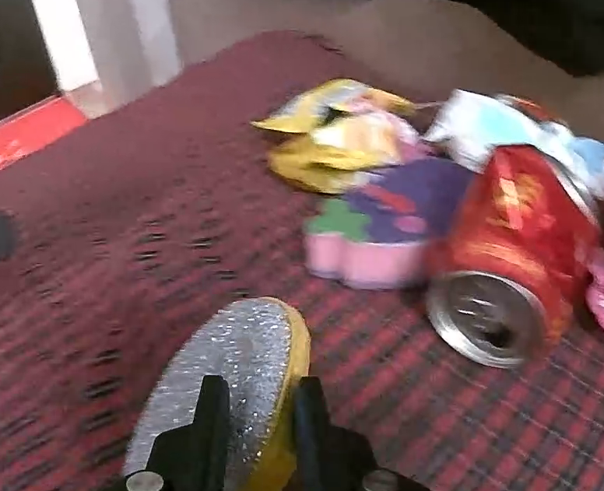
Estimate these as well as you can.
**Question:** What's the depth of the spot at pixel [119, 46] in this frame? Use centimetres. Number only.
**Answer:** 72.6

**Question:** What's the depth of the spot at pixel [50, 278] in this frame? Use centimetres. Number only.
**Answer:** 27.5

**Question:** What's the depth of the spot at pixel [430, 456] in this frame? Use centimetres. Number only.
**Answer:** 17.6

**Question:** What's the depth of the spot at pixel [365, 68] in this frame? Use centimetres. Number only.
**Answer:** 46.8

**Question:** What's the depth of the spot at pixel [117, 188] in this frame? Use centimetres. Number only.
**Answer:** 34.8

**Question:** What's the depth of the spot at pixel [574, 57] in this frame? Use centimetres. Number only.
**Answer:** 23.6

